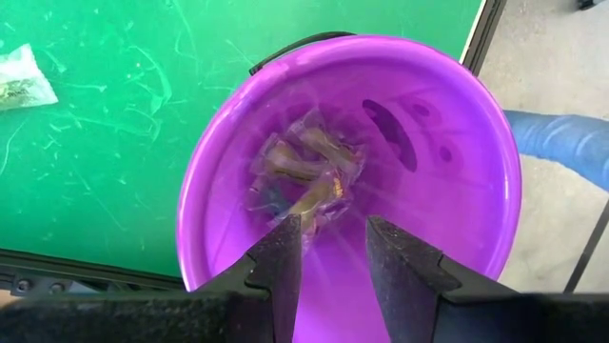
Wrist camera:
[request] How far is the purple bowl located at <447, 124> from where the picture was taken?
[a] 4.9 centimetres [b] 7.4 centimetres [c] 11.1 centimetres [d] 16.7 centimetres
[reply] [d]
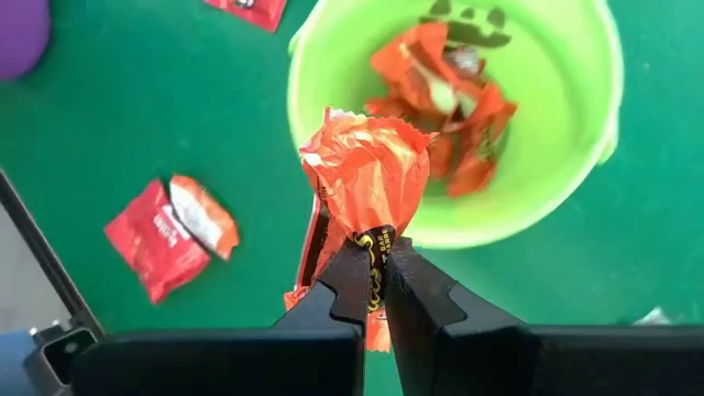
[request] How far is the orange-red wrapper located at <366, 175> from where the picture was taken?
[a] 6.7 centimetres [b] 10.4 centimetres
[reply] [b]
